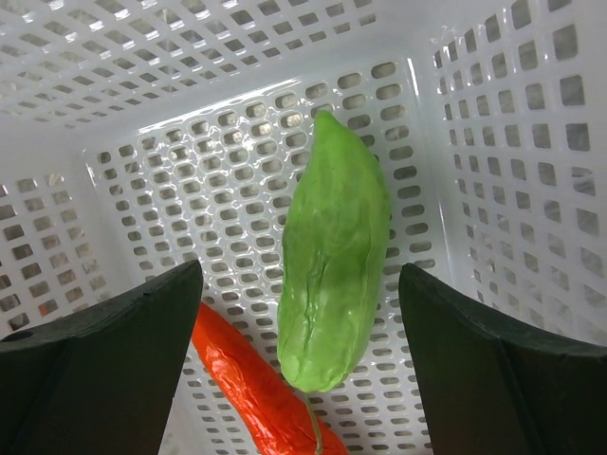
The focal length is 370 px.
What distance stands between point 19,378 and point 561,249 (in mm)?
127

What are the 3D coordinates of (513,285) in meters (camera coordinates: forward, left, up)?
(0.138, -0.075, -0.022)

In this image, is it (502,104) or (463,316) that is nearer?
(463,316)

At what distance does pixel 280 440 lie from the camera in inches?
7.90

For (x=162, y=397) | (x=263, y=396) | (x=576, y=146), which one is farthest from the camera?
(x=263, y=396)

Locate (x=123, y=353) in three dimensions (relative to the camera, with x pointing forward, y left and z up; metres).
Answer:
(0.089, 0.045, -0.031)

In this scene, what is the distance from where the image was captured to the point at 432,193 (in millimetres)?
177

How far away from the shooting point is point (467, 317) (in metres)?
0.090

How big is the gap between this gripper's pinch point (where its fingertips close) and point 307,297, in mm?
14

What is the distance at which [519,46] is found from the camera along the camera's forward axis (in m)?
0.098

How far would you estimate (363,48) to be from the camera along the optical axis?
0.531 feet

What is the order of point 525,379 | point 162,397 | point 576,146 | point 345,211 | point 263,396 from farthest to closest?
point 263,396
point 345,211
point 162,397
point 576,146
point 525,379

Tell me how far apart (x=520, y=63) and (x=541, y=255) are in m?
0.057

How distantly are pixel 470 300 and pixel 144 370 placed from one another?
0.091m

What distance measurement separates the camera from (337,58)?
0.545ft

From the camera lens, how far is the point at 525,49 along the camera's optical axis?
96 mm

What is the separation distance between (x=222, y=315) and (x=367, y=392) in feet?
0.317

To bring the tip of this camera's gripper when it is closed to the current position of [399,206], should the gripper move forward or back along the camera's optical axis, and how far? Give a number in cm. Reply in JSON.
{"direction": "forward", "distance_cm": 3.3}

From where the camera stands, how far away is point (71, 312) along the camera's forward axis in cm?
20.0

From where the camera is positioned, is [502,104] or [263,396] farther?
[263,396]

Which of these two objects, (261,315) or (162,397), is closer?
(162,397)

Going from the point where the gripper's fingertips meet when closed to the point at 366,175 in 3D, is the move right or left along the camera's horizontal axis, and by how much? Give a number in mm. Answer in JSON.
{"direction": "right", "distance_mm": 27}

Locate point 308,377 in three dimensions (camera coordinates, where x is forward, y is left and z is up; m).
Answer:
(0.170, 0.001, -0.070)

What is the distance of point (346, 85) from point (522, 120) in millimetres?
86

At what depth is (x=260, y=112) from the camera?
184mm

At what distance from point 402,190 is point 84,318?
0.460 feet

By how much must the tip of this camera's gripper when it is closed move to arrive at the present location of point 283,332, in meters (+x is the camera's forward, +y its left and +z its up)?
(0.023, 0.008, -0.031)
